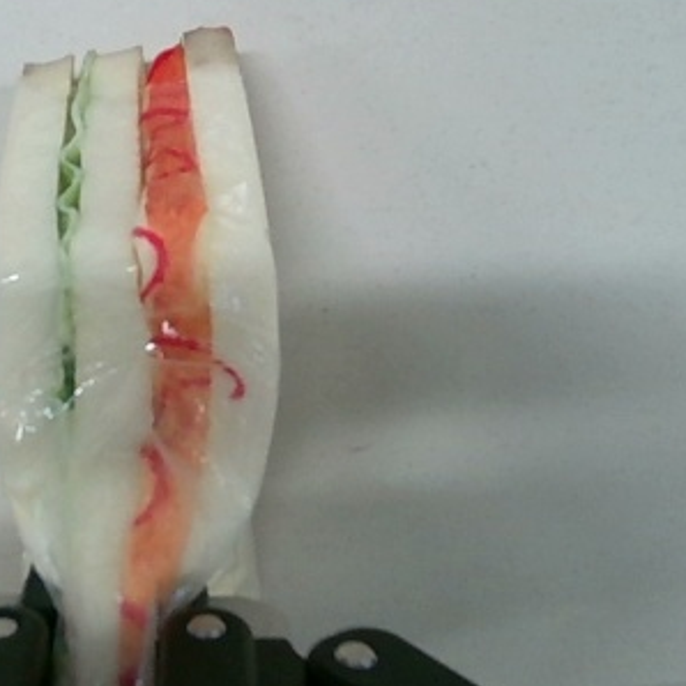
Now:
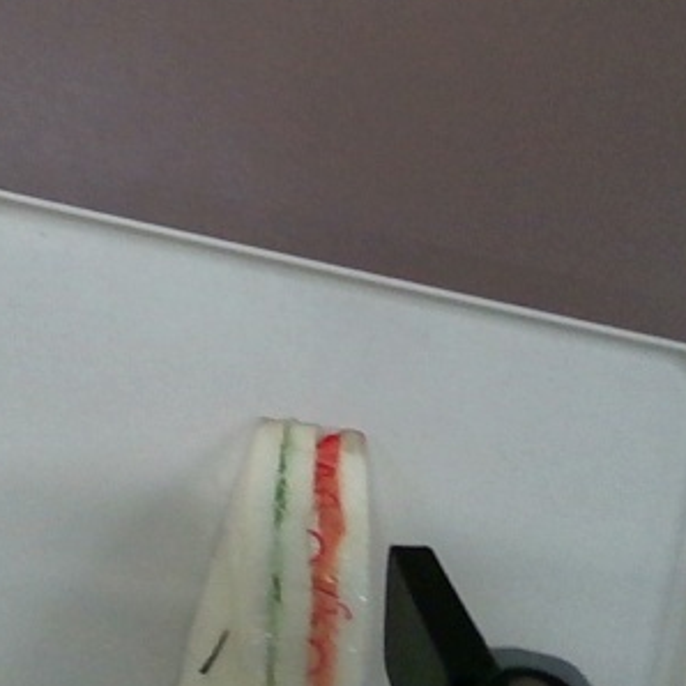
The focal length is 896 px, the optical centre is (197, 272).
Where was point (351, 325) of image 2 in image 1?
out of view
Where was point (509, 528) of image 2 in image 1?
[556, 119]
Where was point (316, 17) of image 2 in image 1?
out of view
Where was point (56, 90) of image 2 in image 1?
out of view
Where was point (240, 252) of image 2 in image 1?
out of view
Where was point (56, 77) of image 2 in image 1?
out of view
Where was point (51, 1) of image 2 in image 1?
out of view
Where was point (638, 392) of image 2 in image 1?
out of view
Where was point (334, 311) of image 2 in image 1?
out of view
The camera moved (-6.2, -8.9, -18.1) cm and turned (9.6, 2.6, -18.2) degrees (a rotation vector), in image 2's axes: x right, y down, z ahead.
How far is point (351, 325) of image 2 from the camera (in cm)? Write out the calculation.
Same point in image 1: out of view, so can't triangulate
Estimated depth ≈ 40.3 cm
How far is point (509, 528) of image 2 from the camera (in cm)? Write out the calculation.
Same point in image 1: (556, 119)
Lens distortion: small
Without the rotation = (556, 119) rotated by (-9.6, -2.6, 18.2) degrees = (514, 380)
Shift in y = 380 − 528 = -148 px
Pixels from centre = 380 − 272 = 108 px
Depth = (focal length × move down − pixels from centre × move ahead) ÷ shift = (896 × (-8.9) − 108 × (-18.1)) ÷ (-148) = (-7974.4 − (-1954.8)) ÷ (-148) = -6019.6 ÷ (-148) = 40.7 cm
